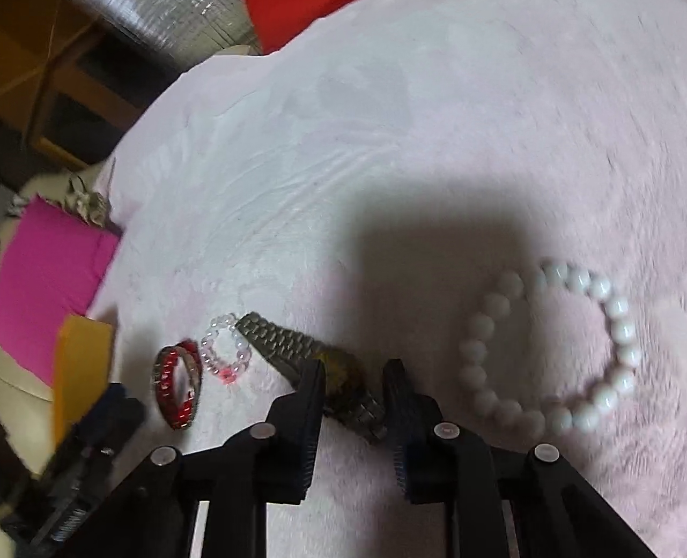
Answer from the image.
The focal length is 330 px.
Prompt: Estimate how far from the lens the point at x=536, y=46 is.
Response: The depth is 14 cm.

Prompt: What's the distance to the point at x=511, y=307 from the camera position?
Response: Close to 11 cm.

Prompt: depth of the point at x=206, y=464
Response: It's roughly 6 cm from the lens.

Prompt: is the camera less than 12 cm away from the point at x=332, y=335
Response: no

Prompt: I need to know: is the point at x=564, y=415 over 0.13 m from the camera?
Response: no

